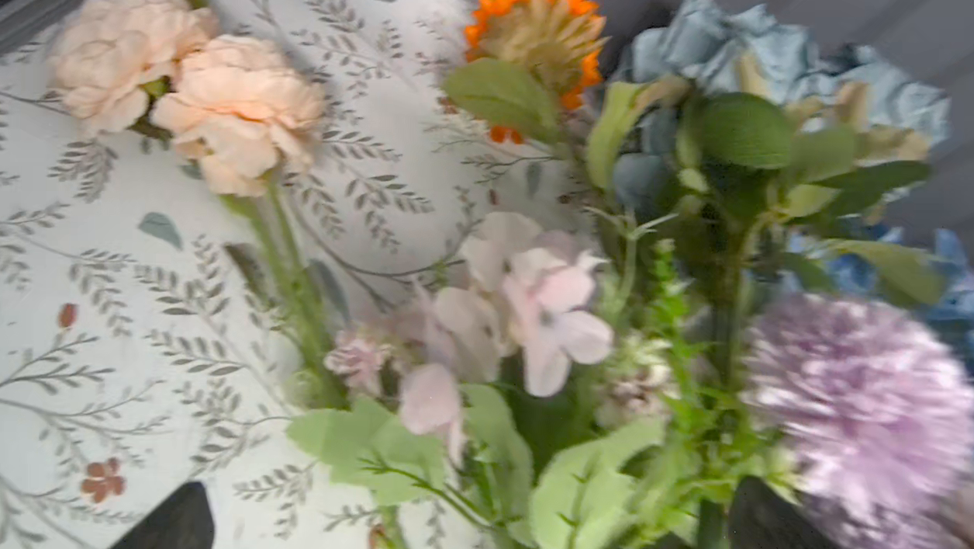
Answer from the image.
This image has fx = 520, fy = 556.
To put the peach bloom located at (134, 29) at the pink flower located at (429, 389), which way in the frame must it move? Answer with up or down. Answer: Down
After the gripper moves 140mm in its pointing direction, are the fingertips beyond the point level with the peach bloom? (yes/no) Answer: No
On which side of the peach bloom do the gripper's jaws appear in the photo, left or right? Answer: Right
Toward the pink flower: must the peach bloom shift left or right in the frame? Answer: Right
